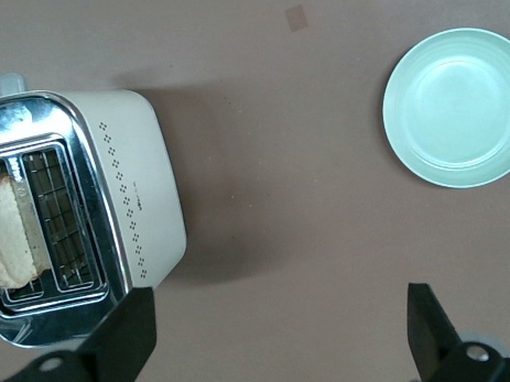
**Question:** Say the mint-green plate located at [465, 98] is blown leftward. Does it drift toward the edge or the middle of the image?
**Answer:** The middle.

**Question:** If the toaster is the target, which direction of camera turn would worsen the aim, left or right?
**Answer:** Right.

